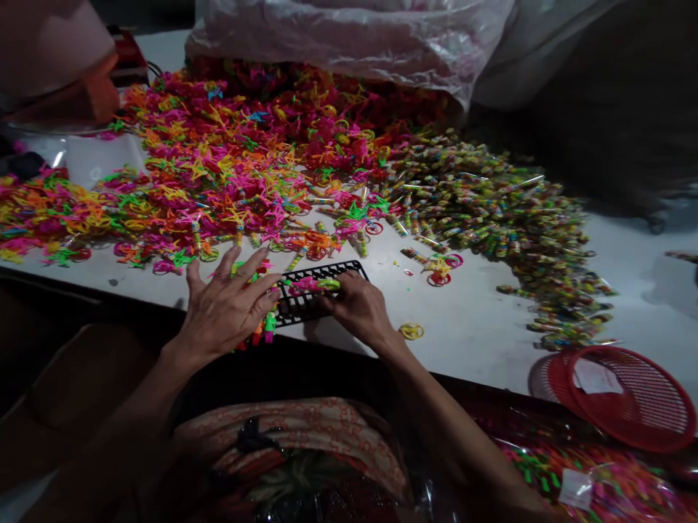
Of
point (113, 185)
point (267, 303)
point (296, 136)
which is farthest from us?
point (296, 136)

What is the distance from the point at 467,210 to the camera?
1.535 ft

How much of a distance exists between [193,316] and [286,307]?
0.494 ft

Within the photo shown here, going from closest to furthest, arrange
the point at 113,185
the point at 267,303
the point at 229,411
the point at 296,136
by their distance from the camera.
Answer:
1. the point at 267,303
2. the point at 229,411
3. the point at 113,185
4. the point at 296,136

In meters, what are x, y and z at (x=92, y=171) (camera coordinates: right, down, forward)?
(-0.478, -0.226, 0.338)

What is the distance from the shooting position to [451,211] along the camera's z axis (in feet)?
1.54

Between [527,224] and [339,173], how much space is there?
1.141ft

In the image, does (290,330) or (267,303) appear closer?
(267,303)

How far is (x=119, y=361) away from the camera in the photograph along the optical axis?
1.192ft

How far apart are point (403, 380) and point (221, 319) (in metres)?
0.21

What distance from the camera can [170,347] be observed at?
18.9cm

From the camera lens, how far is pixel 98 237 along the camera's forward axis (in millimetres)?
320

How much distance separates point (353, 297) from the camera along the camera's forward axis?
27.3 cm

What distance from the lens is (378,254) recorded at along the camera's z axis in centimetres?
42.5

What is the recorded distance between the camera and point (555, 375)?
1.272 feet

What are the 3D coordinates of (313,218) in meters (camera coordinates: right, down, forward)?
(-0.070, -0.106, 0.428)

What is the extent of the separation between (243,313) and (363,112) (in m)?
0.57

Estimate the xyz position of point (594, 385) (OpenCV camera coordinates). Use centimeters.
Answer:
(32.3, 22.7, 40.5)

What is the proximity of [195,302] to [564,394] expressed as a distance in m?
0.48

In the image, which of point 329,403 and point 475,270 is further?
point 475,270

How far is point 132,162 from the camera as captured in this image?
38.3 centimetres

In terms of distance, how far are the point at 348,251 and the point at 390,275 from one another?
0.09 meters
